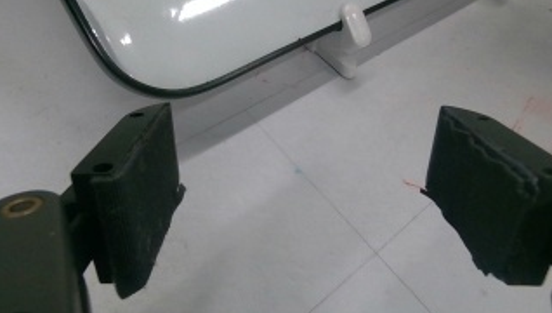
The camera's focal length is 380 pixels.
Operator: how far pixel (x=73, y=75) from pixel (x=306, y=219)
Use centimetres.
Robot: Approximately 13.5 centimetres.
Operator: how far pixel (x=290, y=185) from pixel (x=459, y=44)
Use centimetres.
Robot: Approximately 16.4 centimetres.
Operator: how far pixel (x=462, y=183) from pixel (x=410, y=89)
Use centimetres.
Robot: Approximately 13.7 centimetres.
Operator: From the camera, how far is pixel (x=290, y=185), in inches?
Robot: About 6.8 inches from the camera.
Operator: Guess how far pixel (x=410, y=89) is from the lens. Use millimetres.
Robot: About 219 millimetres from the camera.
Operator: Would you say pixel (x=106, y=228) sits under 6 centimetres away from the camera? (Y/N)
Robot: N
